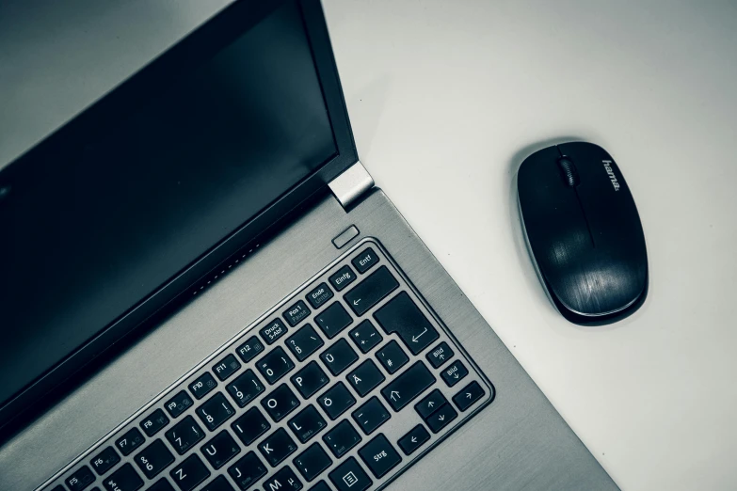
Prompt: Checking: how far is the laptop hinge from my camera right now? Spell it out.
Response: Forty-five centimetres

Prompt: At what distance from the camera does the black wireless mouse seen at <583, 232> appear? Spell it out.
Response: Forty-five centimetres

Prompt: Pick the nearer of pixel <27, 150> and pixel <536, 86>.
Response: Pixel <27, 150>

